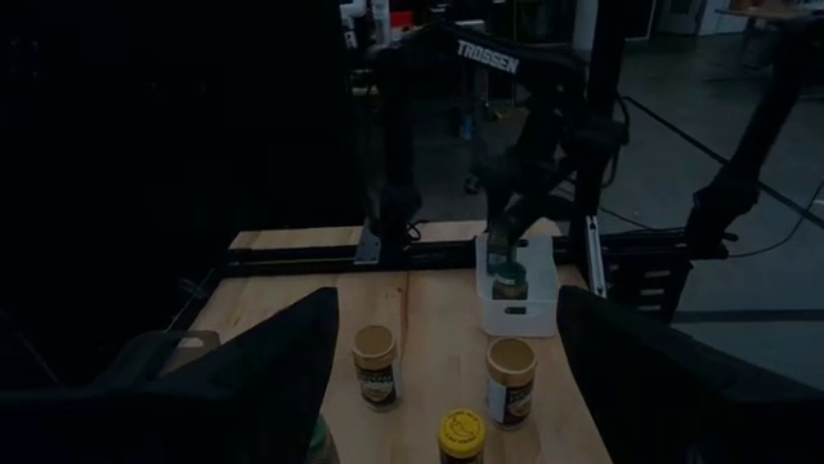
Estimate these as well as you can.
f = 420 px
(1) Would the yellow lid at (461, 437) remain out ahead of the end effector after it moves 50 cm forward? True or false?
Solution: false
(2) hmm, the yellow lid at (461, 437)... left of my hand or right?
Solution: right
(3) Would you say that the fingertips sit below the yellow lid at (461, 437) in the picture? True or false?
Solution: False.
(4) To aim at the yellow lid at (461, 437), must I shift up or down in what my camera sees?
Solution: Go down.
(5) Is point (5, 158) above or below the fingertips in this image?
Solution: Point (5, 158) appears above the fingertips in the image.
